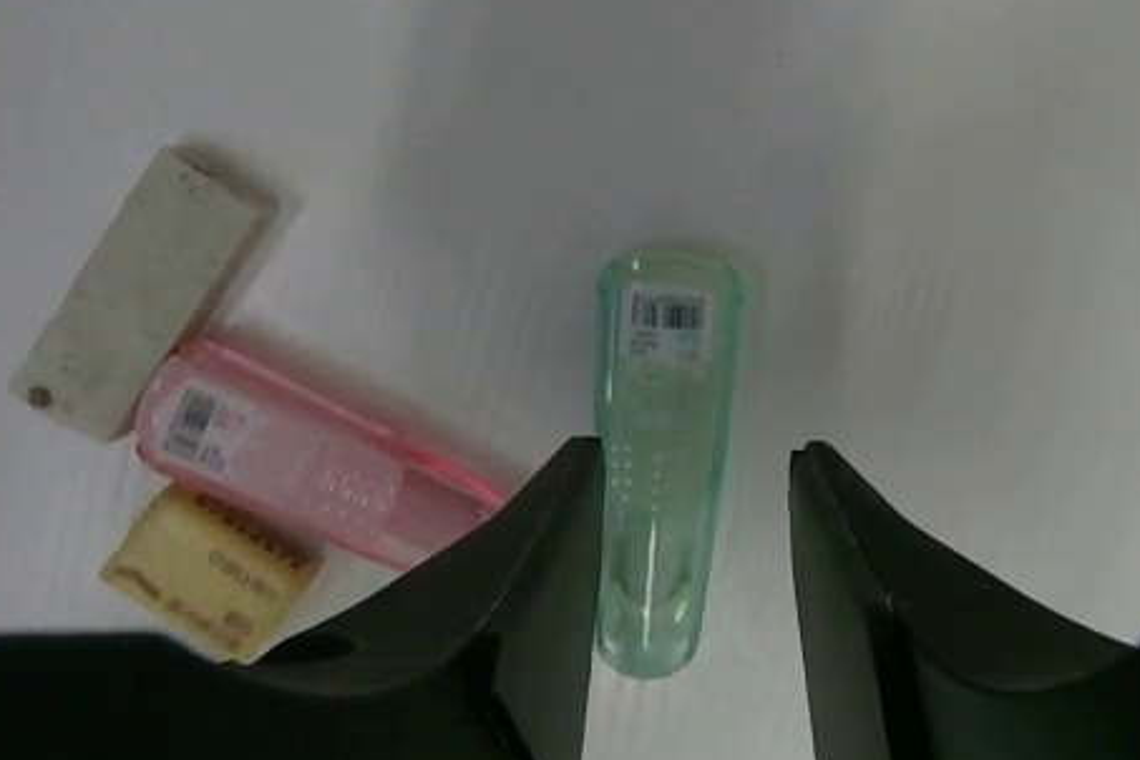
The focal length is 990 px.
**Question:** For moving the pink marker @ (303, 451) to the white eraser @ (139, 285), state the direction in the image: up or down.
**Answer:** up

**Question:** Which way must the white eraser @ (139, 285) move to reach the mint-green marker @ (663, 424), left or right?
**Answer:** right

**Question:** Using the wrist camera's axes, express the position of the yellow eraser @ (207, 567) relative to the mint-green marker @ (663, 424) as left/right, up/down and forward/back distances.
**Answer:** 8.7 centimeters to the left / 2.8 centimeters down / 0.3 centimeters forward

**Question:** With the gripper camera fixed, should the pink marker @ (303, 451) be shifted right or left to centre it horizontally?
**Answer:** right

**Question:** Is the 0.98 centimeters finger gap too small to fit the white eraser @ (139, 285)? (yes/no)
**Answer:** yes

